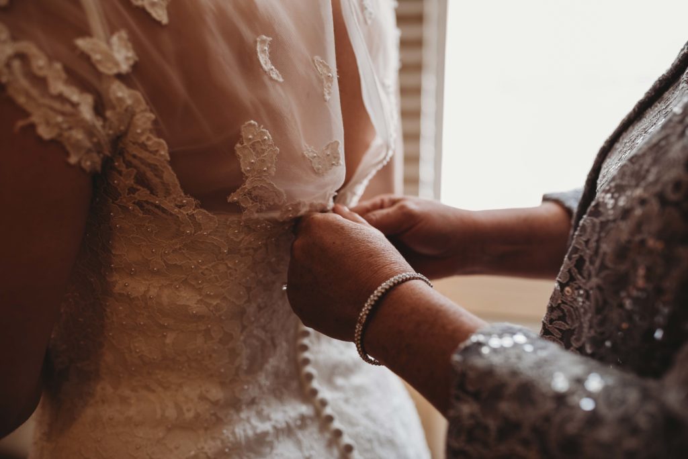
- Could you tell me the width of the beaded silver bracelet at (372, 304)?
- 0.5 cm.
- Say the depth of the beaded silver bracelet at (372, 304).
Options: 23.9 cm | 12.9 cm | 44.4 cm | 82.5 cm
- 44.4 cm
